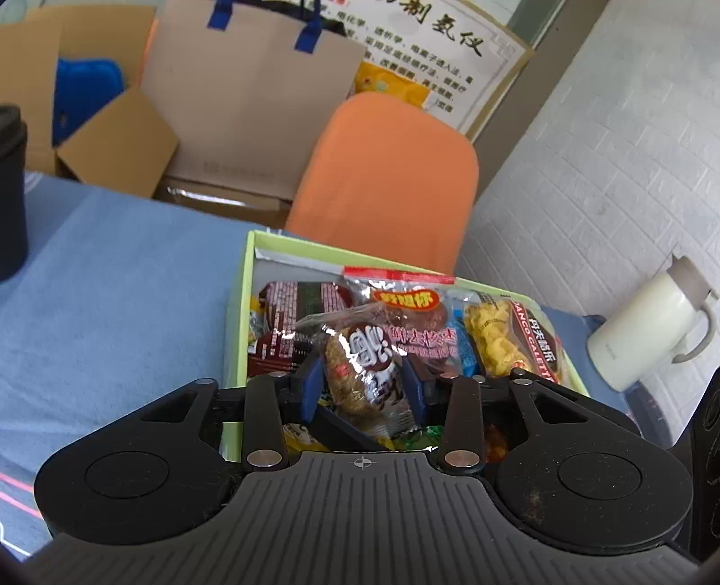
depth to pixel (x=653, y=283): 41.9 centimeters
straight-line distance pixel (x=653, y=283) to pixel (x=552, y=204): 42.9 centimeters
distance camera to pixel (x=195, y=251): 28.1 centimeters
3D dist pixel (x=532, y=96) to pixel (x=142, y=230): 106.3 centimeters
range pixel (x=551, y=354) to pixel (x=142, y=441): 24.6 centimeters
